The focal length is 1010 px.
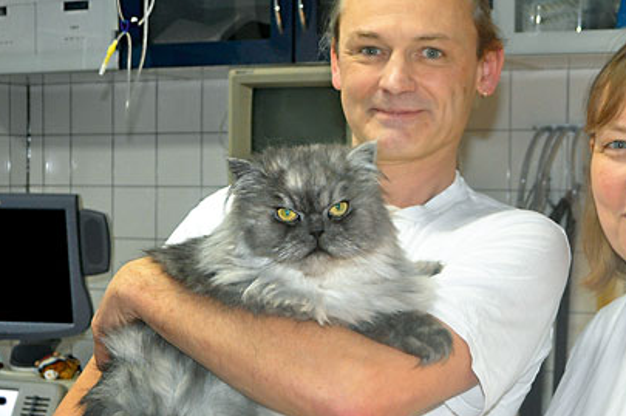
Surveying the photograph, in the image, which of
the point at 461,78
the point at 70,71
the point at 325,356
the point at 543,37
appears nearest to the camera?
the point at 325,356

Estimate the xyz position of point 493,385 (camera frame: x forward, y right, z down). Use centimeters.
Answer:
(118, 22, 21)

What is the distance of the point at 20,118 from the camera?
4048mm

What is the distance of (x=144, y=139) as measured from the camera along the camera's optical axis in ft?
12.5

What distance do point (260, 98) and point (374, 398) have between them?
2066 millimetres

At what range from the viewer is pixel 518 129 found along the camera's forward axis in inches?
128

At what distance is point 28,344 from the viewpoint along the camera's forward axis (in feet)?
10.6

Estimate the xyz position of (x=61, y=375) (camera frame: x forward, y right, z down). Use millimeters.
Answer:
(2966, -728, 486)

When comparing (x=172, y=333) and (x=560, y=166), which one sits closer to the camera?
(x=172, y=333)

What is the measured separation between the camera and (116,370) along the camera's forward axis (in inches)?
55.4

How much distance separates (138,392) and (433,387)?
0.43m

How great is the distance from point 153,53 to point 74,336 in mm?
943

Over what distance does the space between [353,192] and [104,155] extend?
273 cm

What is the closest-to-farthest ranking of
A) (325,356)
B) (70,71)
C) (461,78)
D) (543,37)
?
(325,356), (461,78), (543,37), (70,71)

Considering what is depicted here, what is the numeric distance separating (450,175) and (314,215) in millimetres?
285

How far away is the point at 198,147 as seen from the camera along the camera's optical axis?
3.73 metres

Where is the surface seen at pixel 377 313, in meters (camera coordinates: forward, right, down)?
(1.26, 0.08, 0.13)

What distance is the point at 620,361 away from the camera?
51.9 inches

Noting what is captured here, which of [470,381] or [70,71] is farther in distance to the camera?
[70,71]

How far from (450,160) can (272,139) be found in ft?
5.32

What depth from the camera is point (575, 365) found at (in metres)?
1.44

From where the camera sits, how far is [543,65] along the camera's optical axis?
122 inches

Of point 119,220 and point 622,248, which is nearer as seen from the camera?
point 622,248
